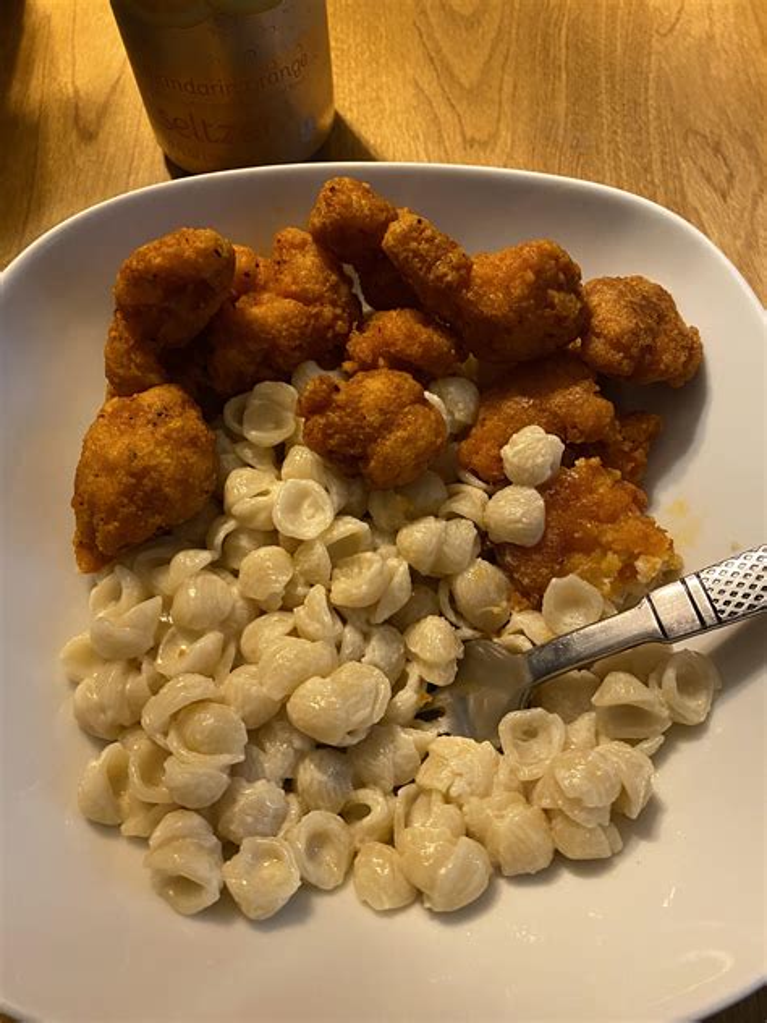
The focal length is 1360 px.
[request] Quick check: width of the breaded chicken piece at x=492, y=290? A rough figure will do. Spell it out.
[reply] Four centimetres.
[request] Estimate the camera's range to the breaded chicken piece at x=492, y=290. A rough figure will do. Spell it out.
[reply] Forty centimetres.
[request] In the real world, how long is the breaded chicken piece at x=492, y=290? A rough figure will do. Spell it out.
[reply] Six centimetres.
